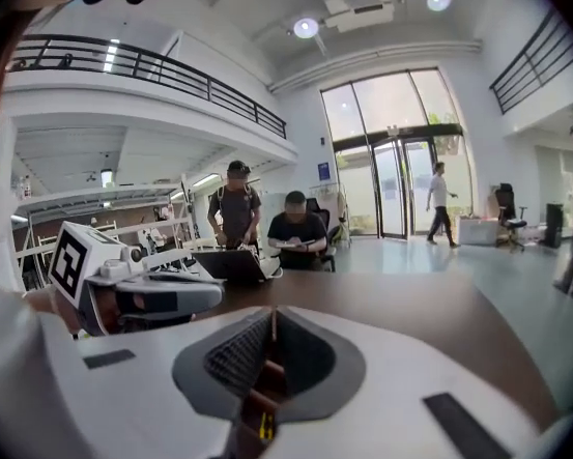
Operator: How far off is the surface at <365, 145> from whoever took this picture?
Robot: Approximately 342 cm.
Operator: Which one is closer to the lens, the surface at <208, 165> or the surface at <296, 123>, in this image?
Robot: The surface at <208, 165>.
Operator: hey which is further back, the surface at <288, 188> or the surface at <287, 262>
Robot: The surface at <288, 188>.
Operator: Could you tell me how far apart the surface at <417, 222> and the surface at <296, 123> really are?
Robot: Approximately 400 cm.
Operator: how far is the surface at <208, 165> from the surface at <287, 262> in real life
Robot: Approximately 304 cm.
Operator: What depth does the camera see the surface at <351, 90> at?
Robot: Approximately 318 cm.
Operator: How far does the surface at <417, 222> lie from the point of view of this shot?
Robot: Approximately 327 cm.
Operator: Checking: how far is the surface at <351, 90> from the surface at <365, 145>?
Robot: Approximately 162 cm.
